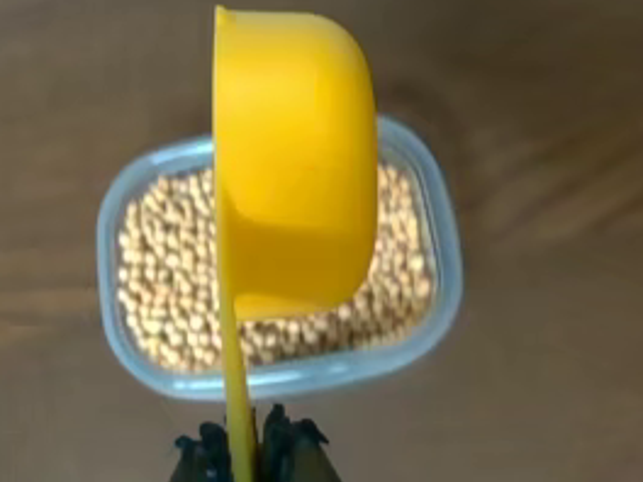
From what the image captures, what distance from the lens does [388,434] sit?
0.399 meters

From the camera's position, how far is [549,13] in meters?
0.449

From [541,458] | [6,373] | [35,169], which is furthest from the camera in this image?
[35,169]

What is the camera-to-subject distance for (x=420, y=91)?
17.48 inches

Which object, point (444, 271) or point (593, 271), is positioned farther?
point (593, 271)

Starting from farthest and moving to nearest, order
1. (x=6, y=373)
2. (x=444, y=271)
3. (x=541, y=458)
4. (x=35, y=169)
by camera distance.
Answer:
(x=35, y=169) > (x=6, y=373) > (x=541, y=458) > (x=444, y=271)

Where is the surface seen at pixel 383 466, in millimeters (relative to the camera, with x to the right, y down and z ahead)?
(29, 109, 395)

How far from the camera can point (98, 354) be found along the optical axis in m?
0.421

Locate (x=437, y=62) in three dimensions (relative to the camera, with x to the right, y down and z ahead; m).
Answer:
(0.063, -0.100, 0.448)

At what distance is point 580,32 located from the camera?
444 mm

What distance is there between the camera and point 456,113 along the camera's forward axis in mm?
439

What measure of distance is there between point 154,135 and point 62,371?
144 millimetres

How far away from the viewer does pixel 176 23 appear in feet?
1.543

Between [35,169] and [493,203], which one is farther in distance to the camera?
[35,169]

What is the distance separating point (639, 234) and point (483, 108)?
0.101 metres

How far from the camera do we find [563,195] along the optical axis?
1.384ft

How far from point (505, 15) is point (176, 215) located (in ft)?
0.724

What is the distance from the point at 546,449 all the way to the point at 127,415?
0.684 feet

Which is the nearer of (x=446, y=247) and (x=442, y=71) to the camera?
(x=446, y=247)

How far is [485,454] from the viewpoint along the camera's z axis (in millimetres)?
392

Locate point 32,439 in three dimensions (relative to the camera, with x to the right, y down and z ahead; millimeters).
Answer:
(-155, 107, 413)

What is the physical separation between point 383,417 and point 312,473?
0.328m

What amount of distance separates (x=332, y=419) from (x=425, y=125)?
0.165 metres
